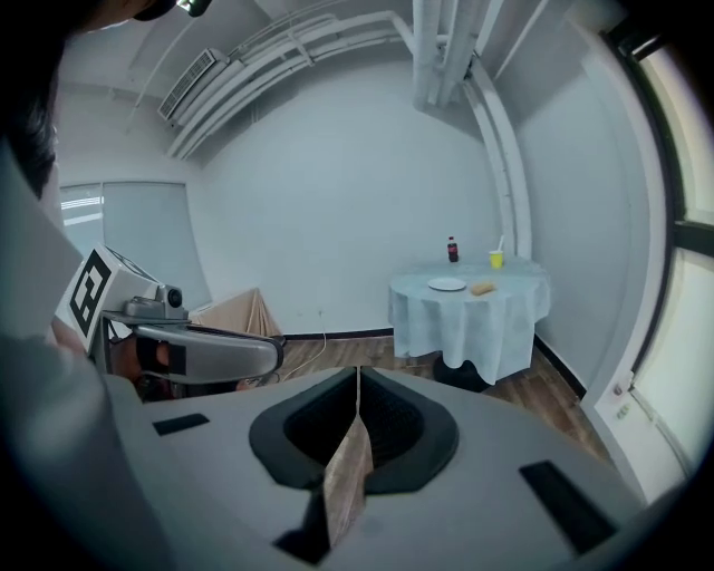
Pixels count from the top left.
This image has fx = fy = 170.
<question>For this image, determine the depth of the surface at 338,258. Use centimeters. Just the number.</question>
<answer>152.5</answer>
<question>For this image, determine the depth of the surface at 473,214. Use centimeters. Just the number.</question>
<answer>114.6</answer>
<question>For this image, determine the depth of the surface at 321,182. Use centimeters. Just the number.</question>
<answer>135.3</answer>
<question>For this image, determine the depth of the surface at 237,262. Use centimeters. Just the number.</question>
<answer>182.6</answer>
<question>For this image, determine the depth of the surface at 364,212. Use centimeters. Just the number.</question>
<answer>135.8</answer>
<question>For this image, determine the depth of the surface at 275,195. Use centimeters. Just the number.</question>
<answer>147.3</answer>
